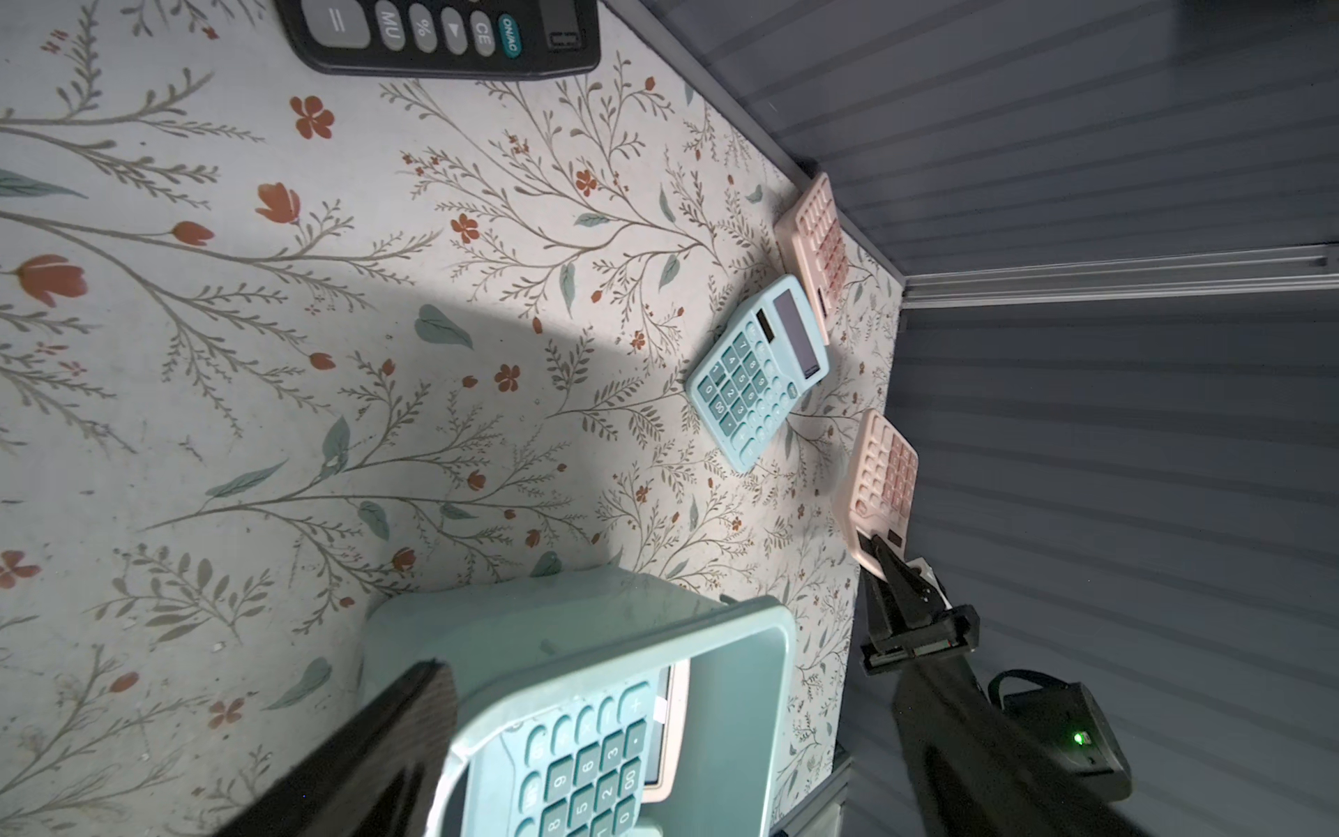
(1) To reach the pink calculator @ (872, 503), does the black calculator @ (429, 39) need to go left or right, judging by the image?
Solution: right
(2) Assuming the pink calculator @ (872, 503) stays put, should the blue calculator @ (764, 364) be carried down or up in the picture to reach it?
Solution: down
(3) What depth direction, closer to the camera or farther from it, takes the blue calculator @ (764, 364) to the black calculator @ (429, 39)?
Solution: closer
(4) With the blue calculator @ (764, 364) as the goal, is the required motion of the black calculator @ (429, 39) to the left or to the right in the image?
Solution: right
(5) With respect to the camera, is the pink calculator @ (872, 503) moved farther or closer when it's brought to the black calculator @ (429, 39)?
Solution: closer
(6) Quick one: in the image, is the pink calculator @ (872, 503) down or up from the black calculator @ (429, 39)?
Solution: down
